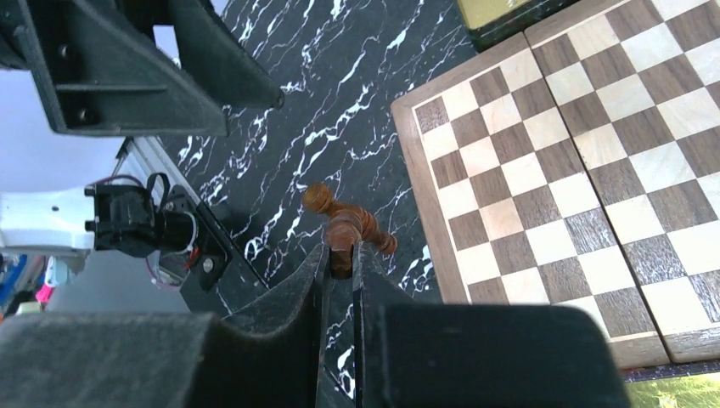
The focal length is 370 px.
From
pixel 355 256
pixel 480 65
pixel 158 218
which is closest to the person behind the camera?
pixel 355 256

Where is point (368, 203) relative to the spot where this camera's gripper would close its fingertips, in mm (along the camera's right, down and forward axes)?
(16, -22, 270)

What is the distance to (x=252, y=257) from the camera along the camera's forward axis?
50.0cm

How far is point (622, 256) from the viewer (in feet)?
0.874

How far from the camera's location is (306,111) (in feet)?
1.632

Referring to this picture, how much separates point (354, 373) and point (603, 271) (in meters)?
0.284

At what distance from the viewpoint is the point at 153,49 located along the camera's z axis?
0.573 feet

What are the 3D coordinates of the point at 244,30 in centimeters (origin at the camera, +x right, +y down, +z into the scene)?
(-19.2, -29.5, 60.8)

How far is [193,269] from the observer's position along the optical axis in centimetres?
55.6

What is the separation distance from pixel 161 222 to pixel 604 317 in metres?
0.517

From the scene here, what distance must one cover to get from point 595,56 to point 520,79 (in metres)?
0.059

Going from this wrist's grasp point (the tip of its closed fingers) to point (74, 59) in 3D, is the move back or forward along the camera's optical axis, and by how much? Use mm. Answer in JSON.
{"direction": "forward", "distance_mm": 28}

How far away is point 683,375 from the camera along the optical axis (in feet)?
0.712

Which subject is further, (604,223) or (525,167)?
(525,167)

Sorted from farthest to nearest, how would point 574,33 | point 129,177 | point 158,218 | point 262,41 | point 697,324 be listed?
point 129,177
point 262,41
point 158,218
point 574,33
point 697,324

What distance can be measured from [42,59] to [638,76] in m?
0.381

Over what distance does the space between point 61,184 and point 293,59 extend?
1.779ft

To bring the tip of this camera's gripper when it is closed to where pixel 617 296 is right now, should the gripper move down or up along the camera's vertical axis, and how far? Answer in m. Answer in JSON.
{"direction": "down", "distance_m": 0.046}

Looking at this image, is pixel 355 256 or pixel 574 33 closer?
pixel 355 256

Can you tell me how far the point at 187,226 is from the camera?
0.543 metres

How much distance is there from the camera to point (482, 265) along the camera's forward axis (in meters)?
0.318

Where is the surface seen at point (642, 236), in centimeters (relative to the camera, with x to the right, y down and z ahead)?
(20.3, 2.1, 26.3)

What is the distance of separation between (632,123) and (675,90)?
0.114 ft

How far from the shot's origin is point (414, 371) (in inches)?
1.19

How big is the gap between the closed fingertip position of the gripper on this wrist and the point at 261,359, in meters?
0.102

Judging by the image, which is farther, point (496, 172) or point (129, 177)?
point (129, 177)

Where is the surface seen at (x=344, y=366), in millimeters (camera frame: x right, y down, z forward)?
(-18, 172, 398)
